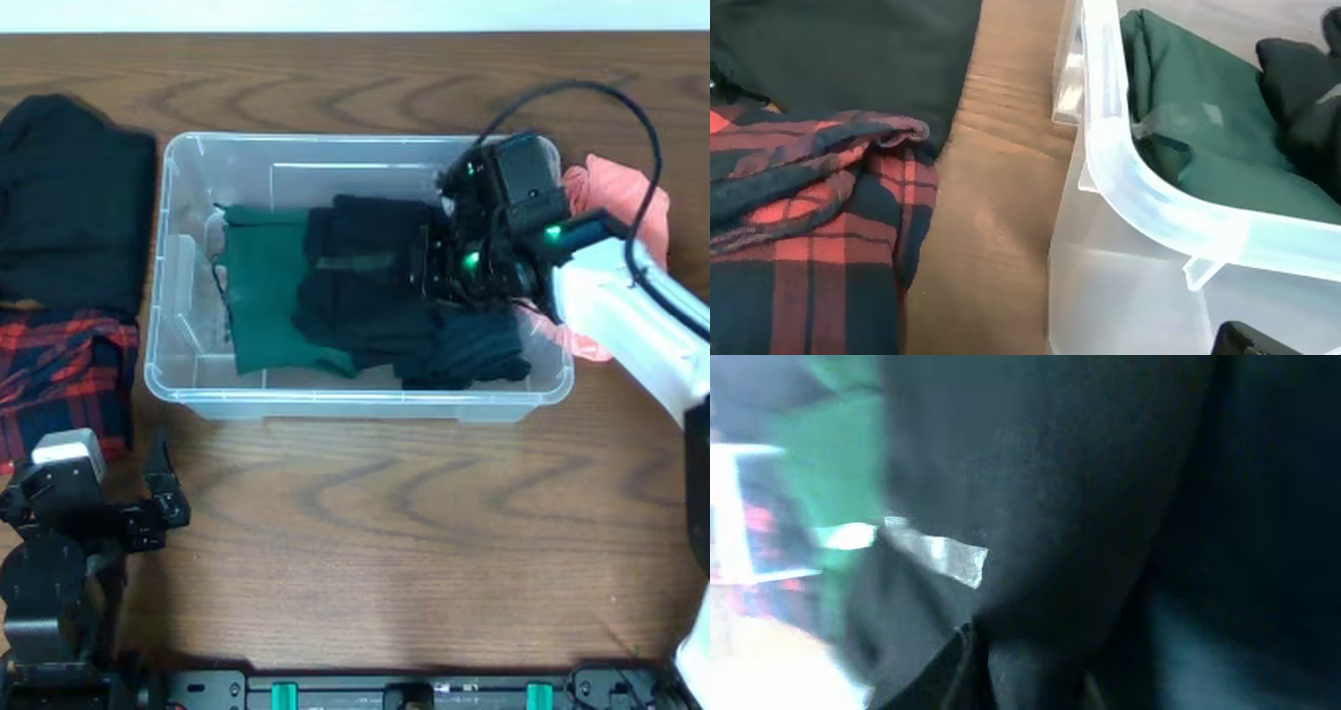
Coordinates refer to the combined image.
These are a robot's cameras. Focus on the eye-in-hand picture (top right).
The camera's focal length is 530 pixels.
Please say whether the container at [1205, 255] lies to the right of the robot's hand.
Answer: yes
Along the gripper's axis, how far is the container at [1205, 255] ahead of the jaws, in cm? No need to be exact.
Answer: 2 cm
